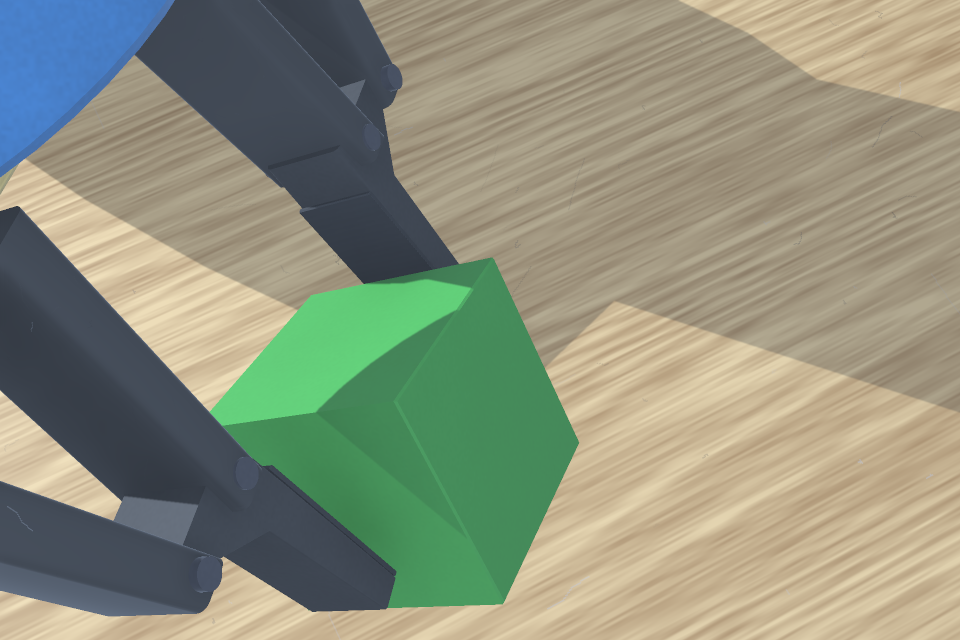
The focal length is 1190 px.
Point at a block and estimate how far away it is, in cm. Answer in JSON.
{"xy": [414, 426], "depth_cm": 18.0}
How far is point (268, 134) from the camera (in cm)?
19.7
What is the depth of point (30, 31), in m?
0.122
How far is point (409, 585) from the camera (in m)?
0.200
